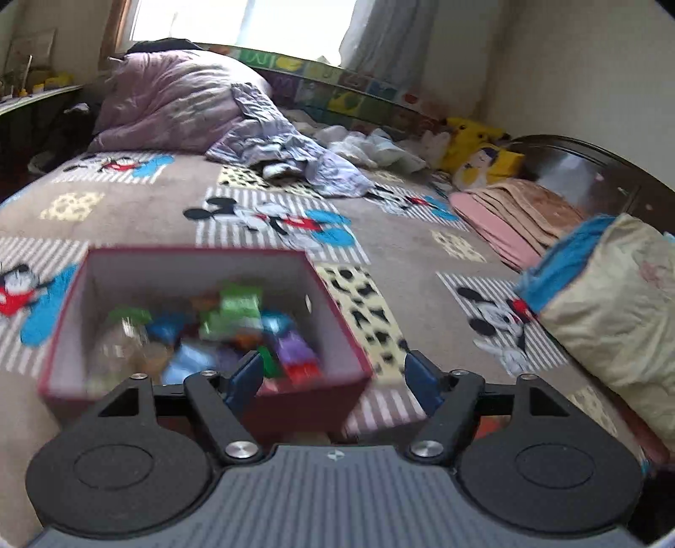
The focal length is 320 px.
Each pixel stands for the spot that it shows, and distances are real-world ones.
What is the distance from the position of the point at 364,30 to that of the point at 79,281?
162.8 centimetres

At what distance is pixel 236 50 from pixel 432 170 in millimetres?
1189

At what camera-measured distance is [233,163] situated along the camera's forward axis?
92.1 cm

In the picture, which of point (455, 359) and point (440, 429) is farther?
point (455, 359)

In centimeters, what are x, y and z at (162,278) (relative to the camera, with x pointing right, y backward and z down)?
(-20.8, -34.2, -0.2)

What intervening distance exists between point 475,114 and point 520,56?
0.532 meters

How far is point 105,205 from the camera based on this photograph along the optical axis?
1.798 ft

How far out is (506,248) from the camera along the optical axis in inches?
35.18

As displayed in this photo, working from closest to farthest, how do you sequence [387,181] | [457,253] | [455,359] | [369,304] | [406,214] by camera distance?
[455,359] → [369,304] → [457,253] → [406,214] → [387,181]

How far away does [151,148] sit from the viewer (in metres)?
0.870

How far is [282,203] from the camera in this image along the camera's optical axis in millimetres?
769

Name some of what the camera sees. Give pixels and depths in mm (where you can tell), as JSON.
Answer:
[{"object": "box", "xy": [203, 321], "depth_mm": 344}, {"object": "bedspread", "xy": [401, 245], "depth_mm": 745}, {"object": "pillow", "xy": [612, 312]}, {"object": "quilt", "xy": [169, 97], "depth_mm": 861}]

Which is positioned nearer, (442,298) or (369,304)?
(369,304)

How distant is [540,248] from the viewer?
0.819 metres

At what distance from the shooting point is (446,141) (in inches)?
62.50

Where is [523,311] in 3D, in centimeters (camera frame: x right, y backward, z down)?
(44.9, -65.2, 7.2)

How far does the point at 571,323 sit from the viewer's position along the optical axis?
551 mm

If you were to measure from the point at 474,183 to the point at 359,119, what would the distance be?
713 millimetres
